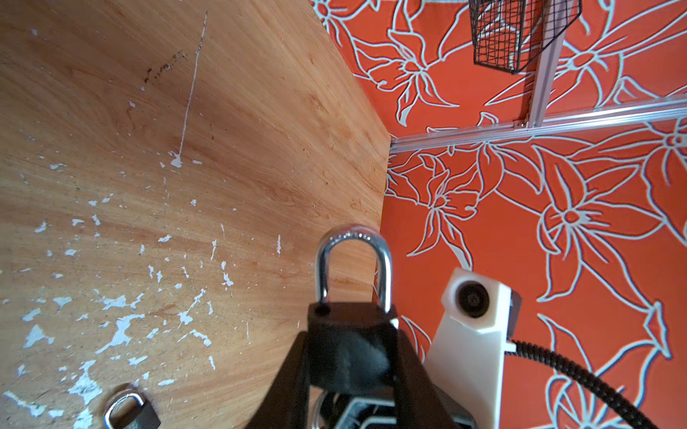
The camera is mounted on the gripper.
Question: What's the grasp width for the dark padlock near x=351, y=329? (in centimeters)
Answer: 3

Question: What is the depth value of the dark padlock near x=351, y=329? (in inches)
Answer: 3

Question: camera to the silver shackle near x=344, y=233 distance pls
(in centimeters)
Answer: 9

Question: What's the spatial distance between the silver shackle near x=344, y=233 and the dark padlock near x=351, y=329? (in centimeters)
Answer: 3

